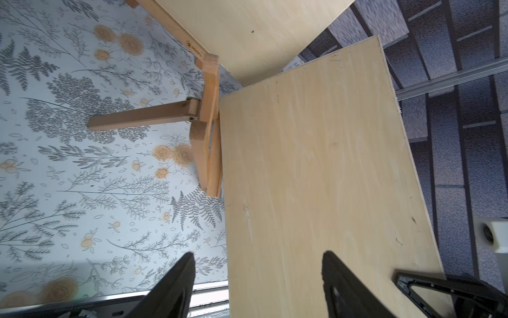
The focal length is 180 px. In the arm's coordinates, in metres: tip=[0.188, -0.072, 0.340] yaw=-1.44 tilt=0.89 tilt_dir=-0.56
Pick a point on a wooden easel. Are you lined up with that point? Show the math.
Wooden easel: at (198, 110)
Going straight down, the gripper lands at: (152, 209)
Gap right in the image ≈ 0.003 m
Gap up in the image ≈ 0.118 m
Image right, in the arm's axes = (cos(yaw), sin(yaw)) = (cos(-1.44), sin(-1.44)) = (0.130, -0.991)
Image up, in the arm's axes = (-sin(yaw), cos(yaw)) = (0.991, 0.130)
Move = gap right × image right + gap up × image up = 0.003 × (0.130, -0.991) + 0.118 × (0.991, 0.130) = (0.117, 0.012) m
Target = tip + move = (0.188, -0.072) + (0.117, 0.012) = (0.305, -0.060) m
Length of the move = √(0.117² + 0.012²) = 0.118 m
Lined up (within 0.02 m)? 0.118 ≥ 0.02, so no
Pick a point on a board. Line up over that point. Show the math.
Board: at (321, 184)
Going straight down, the gripper lands at: (152, 209)
Gap right in the image ≈ 0.183 m
Gap up in the image ≈ 0.042 m
Image right, in the arm's axes = (cos(yaw), sin(yaw)) = (cos(-1.44), sin(-1.44)) = (0.130, -0.991)
Image up, in the arm's axes = (-sin(yaw), cos(yaw)) = (0.991, 0.130)
Move = gap right × image right + gap up × image up = 0.183 × (0.130, -0.991) + 0.042 × (0.991, 0.130) = (0.065, -0.176) m
Target = tip + move = (0.188, -0.072) + (0.065, -0.176) = (0.253, -0.248) m
Length of the move = √(0.065² + (-0.176)²) = 0.188 m
Lined up before moving (within 0.02 m)? 0.188 ≥ 0.02, so no
